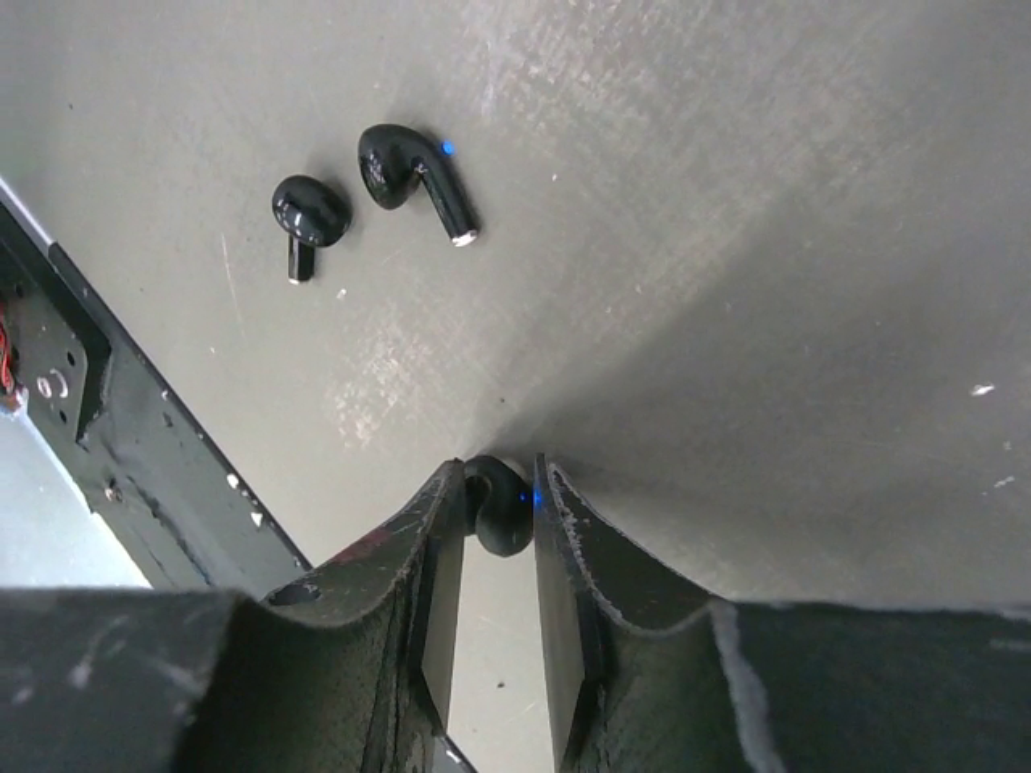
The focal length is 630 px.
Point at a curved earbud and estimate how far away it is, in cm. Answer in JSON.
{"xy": [398, 157], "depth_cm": 13.3}
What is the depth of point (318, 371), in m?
0.187
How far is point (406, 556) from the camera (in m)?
0.089
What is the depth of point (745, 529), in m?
0.128
